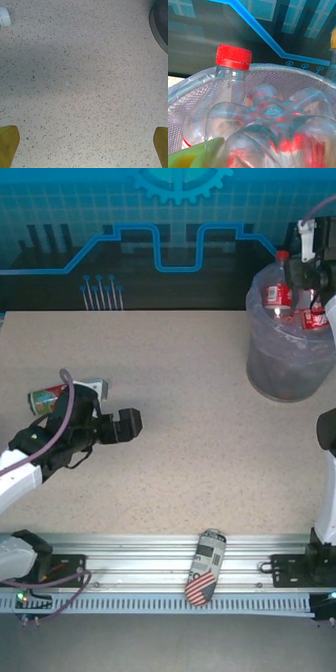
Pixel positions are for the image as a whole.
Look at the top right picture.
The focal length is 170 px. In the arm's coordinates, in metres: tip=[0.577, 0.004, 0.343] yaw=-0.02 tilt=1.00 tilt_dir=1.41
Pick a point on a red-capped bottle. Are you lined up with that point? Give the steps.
Red-capped bottle: pixel (233, 86)
Going straight down, the gripper lands at: (277, 146)
Error right in the image ≈ -0.030 m
Error up in the image ≈ 0.056 m
Image right, in the arm's axes = (cos(yaw), sin(yaw)) = (cos(-0.02), sin(-0.02)) = (1.000, -0.020)
Image up, in the arm's axes = (-sin(yaw), cos(yaw)) = (0.020, 1.000)
Move = error right × image right + error up × image up = -0.030 × (1.000, -0.020) + 0.056 × (0.020, 1.000) = (-0.029, 0.057) m
New position = tip + move = (0.577, 0.004) + (-0.029, 0.057) = (0.548, 0.061) m
Distance to move = √((-0.029)² + 0.057²) = 0.064 m
Lined up (within 0.02 m)? 0.064 ≥ 0.02, so no
